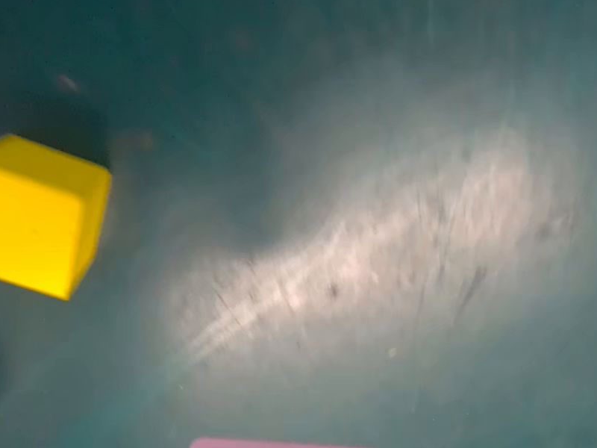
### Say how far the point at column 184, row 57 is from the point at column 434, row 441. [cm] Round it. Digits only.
17

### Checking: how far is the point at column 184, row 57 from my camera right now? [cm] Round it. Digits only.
15

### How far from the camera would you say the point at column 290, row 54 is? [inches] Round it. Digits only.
6

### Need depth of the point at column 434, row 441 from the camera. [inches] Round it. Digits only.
8

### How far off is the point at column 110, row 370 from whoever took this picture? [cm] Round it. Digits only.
18

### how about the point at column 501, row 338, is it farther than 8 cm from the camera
yes

